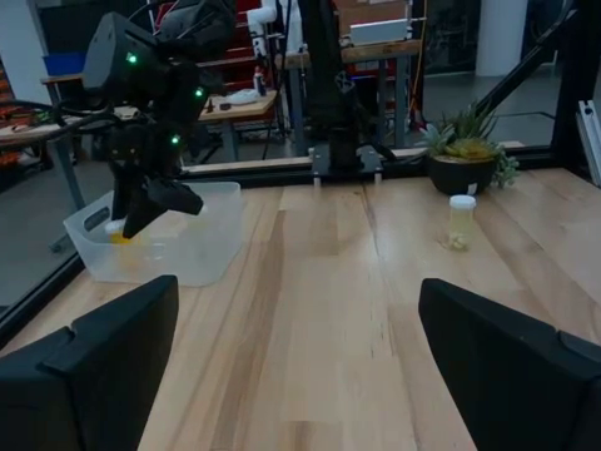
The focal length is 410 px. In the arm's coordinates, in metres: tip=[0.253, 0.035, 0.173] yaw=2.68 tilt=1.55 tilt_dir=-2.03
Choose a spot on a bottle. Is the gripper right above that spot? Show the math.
Bottle: pixel (461, 202)
Where the gripper would land: below the picture
Error right in the picture ≈ 0.192 m
Error up in the picture ≈ 0.342 m
Picture right, in the arm's axes = (cos(yaw), sin(yaw)) = (cos(2.68), sin(2.68)) = (-0.895, 0.445)
Picture up, in the arm's axes = (-sin(yaw), cos(yaw)) = (-0.445, -0.895)
Move = error right × picture right + error up × picture up = 0.192 × (-0.895, 0.445) + 0.342 × (-0.445, -0.895) = (-0.324, -0.221) m
Target = tip + move = (0.253, 0.035) + (-0.324, -0.221) = (-0.071, -0.186) m
Length of the move = √((-0.324)² + (-0.221)²) = 0.392 m
Lined up (within 0.02 m)? 0.392 ≥ 0.02, so no
